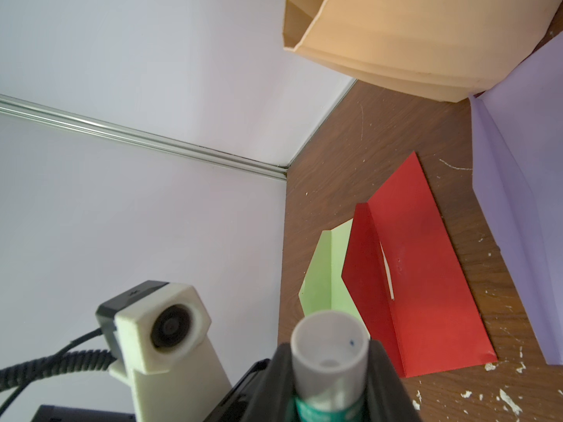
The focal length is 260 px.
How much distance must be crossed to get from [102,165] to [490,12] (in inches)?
32.34

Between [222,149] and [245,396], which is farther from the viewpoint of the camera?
[222,149]

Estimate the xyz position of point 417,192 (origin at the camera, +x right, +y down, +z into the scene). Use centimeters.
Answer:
(17.7, -2.2, 31.2)

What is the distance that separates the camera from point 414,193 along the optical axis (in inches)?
12.42

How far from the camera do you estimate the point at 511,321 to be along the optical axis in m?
0.192

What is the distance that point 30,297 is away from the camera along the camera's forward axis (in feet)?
1.985

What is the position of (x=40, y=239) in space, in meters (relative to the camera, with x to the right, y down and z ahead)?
(-0.512, 0.057, 0.643)

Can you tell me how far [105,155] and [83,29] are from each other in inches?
12.26

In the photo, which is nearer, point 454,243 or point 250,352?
point 454,243

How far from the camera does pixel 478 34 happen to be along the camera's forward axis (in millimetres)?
173

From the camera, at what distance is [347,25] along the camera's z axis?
0.162m

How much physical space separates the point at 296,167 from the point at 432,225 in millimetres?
558

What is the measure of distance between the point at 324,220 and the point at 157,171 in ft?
1.642

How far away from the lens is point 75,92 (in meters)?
0.624

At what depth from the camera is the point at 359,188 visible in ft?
1.436

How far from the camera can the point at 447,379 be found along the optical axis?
23.4 cm

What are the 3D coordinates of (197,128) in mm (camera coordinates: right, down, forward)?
(-209, -198, 704)

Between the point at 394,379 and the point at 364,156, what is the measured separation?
41.6 cm

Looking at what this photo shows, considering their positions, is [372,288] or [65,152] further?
[65,152]

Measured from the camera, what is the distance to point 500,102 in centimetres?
21.4

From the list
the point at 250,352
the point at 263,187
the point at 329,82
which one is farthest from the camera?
the point at 263,187

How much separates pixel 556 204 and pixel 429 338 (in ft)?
0.561

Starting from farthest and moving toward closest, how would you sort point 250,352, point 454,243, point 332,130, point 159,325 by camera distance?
point 250,352 → point 332,130 → point 454,243 → point 159,325
